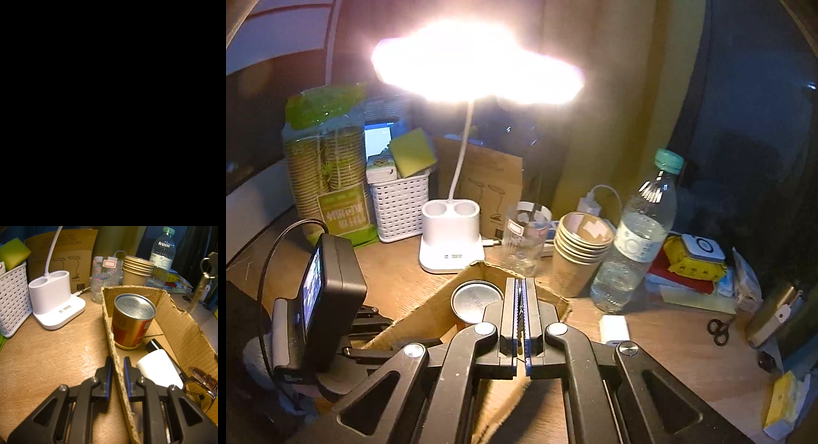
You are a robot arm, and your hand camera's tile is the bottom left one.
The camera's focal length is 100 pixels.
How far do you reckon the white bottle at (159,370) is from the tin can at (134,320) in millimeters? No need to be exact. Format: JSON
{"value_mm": 60}
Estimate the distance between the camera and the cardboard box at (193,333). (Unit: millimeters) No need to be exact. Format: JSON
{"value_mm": 115}
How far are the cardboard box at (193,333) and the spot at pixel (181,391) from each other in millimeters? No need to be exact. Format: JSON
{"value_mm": 104}
